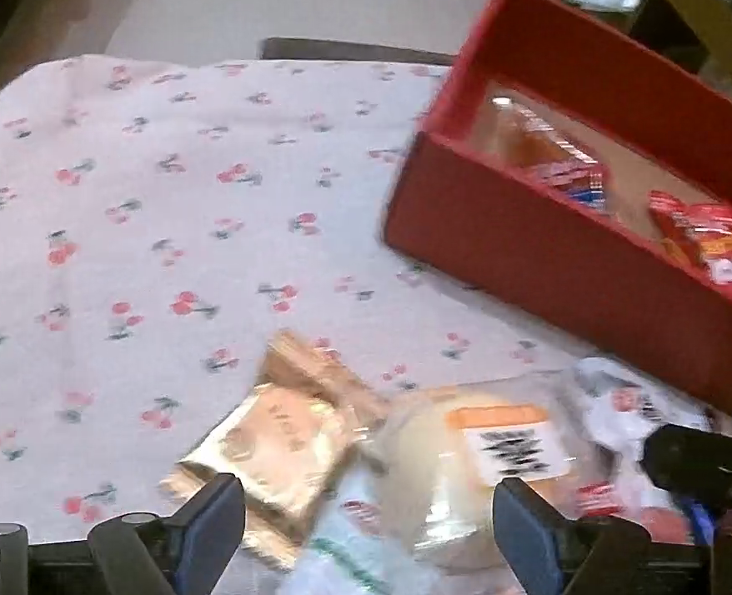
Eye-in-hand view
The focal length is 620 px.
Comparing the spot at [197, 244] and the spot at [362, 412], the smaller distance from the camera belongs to the spot at [362, 412].
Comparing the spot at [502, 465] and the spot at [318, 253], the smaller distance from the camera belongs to the spot at [502, 465].
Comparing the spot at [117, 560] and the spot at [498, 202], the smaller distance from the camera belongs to the spot at [117, 560].
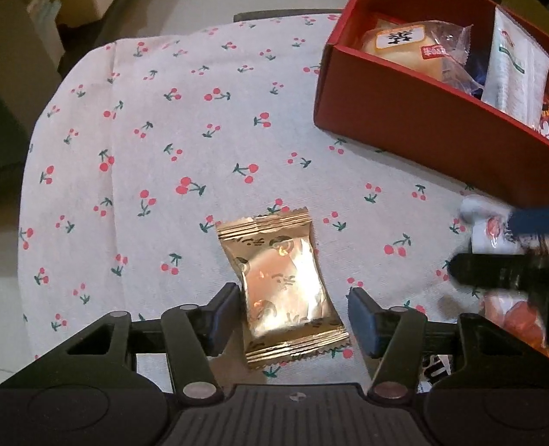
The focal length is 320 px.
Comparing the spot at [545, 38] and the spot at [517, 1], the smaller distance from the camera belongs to the spot at [545, 38].
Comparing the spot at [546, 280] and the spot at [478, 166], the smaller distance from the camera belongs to the spot at [546, 280].
